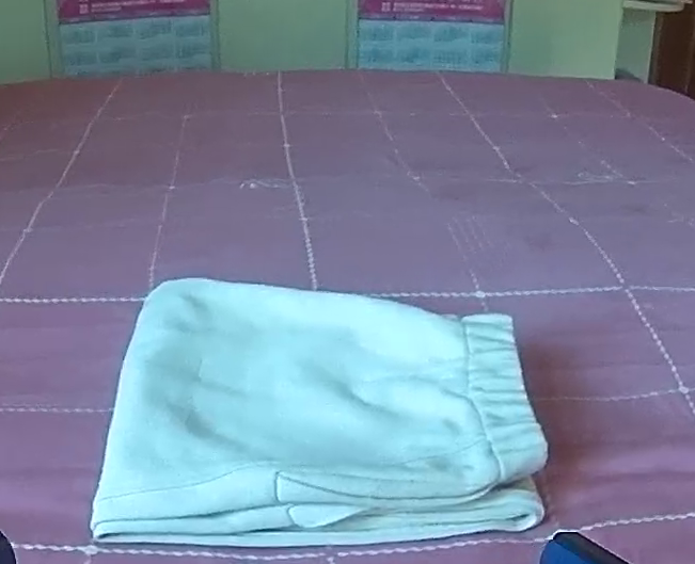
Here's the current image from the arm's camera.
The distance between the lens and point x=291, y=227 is 849 mm.
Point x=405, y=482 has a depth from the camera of 475 mm.
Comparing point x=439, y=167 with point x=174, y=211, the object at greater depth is point x=439, y=167.
